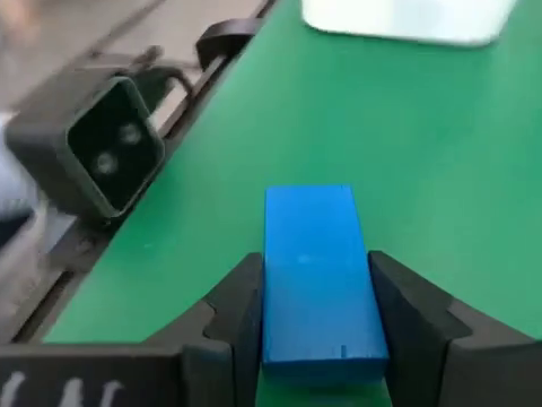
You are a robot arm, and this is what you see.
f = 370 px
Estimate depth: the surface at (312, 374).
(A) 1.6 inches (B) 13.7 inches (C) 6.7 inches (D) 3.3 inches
D
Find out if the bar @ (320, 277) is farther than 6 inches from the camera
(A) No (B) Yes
A
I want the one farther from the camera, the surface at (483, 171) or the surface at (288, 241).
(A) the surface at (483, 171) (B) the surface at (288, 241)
A
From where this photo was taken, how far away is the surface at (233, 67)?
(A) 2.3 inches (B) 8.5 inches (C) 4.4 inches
B
